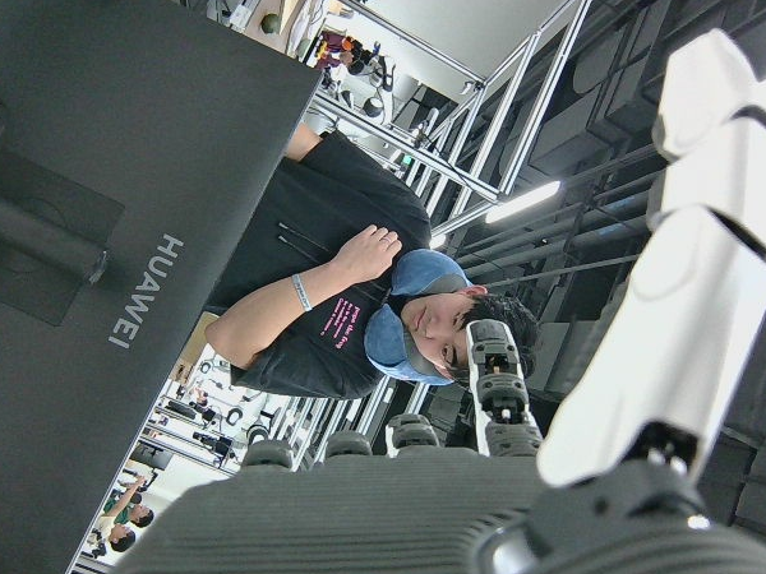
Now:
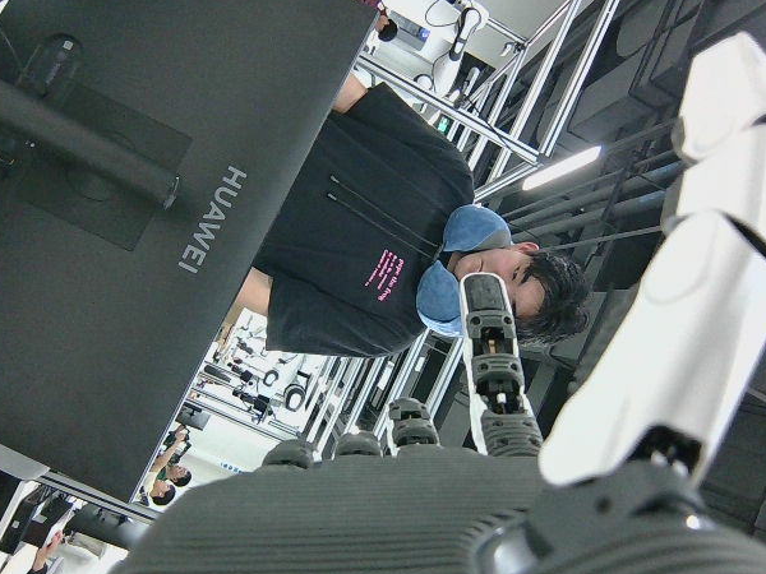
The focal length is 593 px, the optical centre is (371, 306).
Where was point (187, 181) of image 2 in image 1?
[117, 252]
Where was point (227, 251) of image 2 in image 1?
[163, 322]
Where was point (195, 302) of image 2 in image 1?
[128, 380]
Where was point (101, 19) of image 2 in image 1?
[29, 81]
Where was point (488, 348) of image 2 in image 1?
moved
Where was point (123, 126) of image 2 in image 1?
[50, 193]
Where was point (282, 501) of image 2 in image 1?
on the gripper
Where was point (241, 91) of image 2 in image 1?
[179, 155]
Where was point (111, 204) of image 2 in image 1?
[36, 276]
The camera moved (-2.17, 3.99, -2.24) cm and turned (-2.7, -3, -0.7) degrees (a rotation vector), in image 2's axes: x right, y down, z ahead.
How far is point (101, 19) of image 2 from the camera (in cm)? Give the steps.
Match in image 1: (29, 81)
Lens distortion: small
Without the rotation = (29, 81) rotated by (2.7, 3, 0.7) degrees = (66, 51)
Parallax in x = 66 - 101 = -35 px
Pixels from centre = 66 - 371 = -305 px
Depth = (focal length · move right - pixels from centre · move ahead) / parallax = (593 · (-2.17) - (-305) · (-2.24)) / (-35) = (-1286.81 - 683.2) / (-35) = -1970.01 / (-35) = 56.3 cm
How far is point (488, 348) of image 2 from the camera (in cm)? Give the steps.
Match in image 1: it moved, so can't triangulate
Estimated depth ≈ 20.5 cm
